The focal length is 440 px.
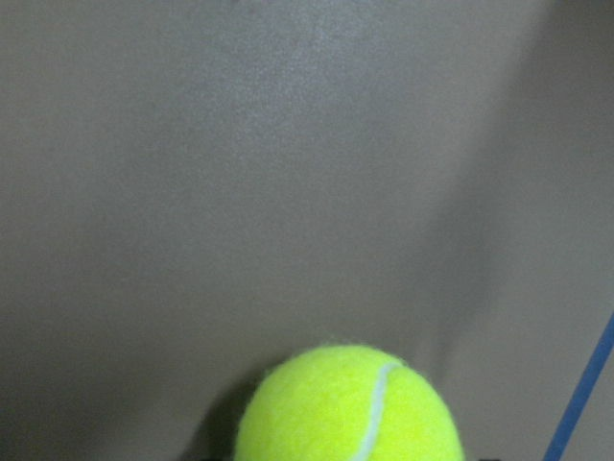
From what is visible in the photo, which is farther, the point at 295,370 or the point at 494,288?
the point at 494,288

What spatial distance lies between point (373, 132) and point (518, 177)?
0.073 metres

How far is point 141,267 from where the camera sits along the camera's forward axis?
0.148 metres

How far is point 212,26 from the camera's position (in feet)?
0.500

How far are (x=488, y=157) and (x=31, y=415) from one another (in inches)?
7.65

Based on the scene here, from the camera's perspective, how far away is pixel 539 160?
0.200 metres

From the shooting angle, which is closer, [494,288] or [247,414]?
[247,414]

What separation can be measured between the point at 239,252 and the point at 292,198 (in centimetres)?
2.8

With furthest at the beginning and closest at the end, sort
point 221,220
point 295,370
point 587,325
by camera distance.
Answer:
point 587,325 → point 221,220 → point 295,370

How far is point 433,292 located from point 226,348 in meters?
0.086

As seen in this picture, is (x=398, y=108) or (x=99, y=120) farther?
(x=398, y=108)

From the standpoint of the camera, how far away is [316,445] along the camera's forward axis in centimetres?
11.4

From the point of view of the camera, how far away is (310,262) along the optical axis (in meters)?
0.166

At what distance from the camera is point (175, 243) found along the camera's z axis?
5.93 inches

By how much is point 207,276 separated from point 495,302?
4.89 inches

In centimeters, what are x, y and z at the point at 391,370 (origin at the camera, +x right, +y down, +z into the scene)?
(2.5, 4.2, 13.2)

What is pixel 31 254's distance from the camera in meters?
0.137

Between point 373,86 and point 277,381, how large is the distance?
11.4 cm

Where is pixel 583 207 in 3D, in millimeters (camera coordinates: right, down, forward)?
(130, -10, 210)

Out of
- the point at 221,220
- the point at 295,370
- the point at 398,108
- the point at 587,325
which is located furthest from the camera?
the point at 587,325

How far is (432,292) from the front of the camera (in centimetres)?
18.3

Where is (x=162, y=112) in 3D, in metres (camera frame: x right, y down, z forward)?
(-0.049, -0.039, 0.148)

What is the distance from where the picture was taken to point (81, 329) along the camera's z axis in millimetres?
142
